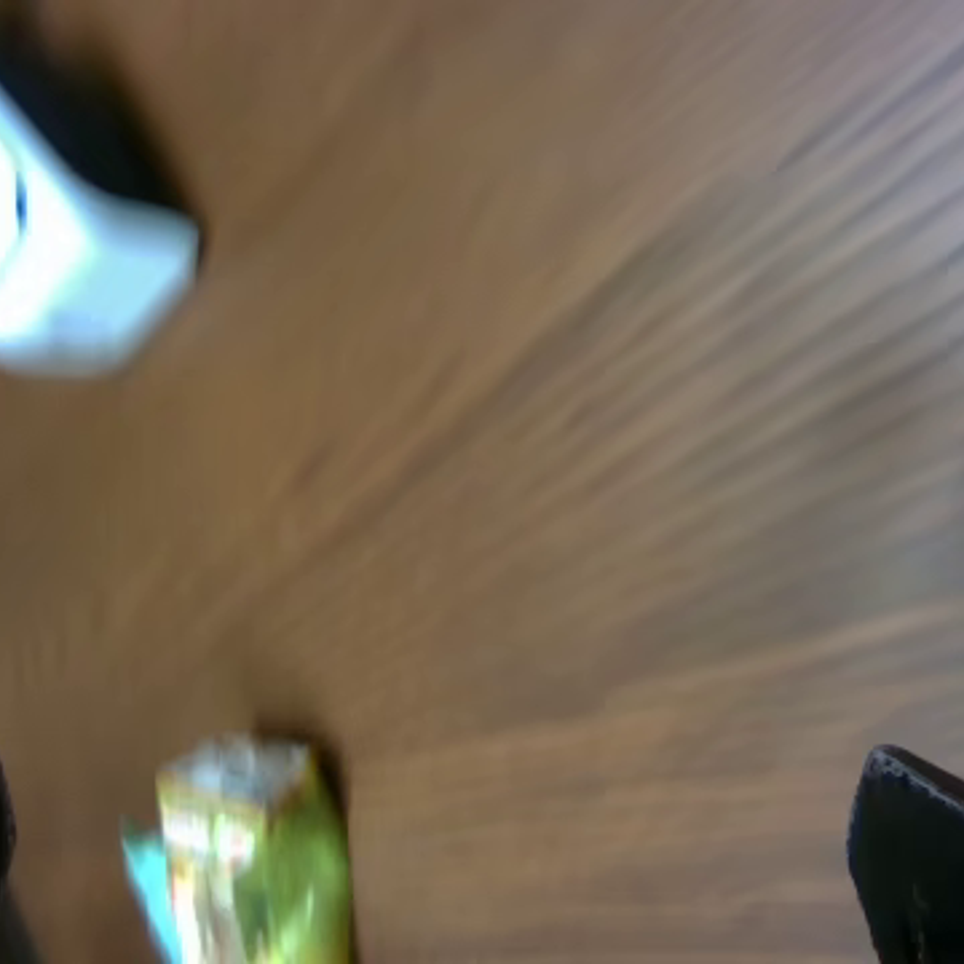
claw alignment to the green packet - left: 7.1 centimetres; down: 20.0 centimetres
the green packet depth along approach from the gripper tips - 16.3 centimetres
